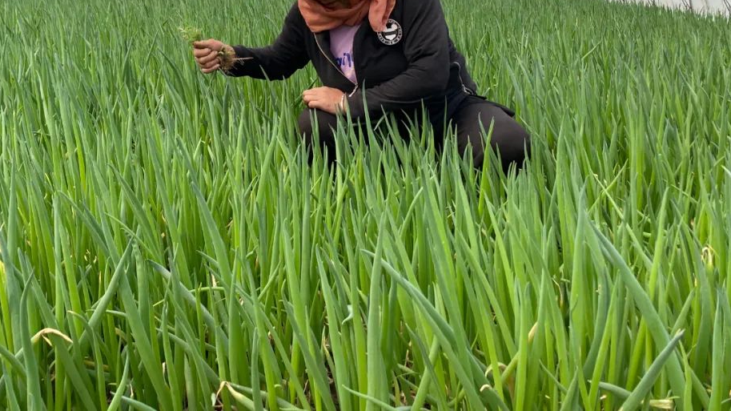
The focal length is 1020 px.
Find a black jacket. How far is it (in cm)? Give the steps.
Pixel: (375, 55)
Endpoints: (226, 73), (453, 46)
Apparent size = sqrt((453 - 226)^2 + (73 - 46)^2) = 229 px
True size: about 53.0 cm
Depth = focal length * true size / apparent size = 1020 * 53.0 / 229 = 236.1 cm
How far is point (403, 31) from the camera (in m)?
2.356
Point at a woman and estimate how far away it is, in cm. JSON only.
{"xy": [367, 44], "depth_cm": 237.9}
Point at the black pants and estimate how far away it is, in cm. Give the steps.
Pixel: (442, 119)
Endpoints: (298, 121), (527, 131)
Apparent size = sqrt((527 - 298)^2 + (131 - 121)^2) = 229 px
True size: about 51.2 cm
Depth = focal length * true size / apparent size = 1020 * 51.2 / 229 = 228.1 cm
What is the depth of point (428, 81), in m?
2.258
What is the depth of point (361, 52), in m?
2.382
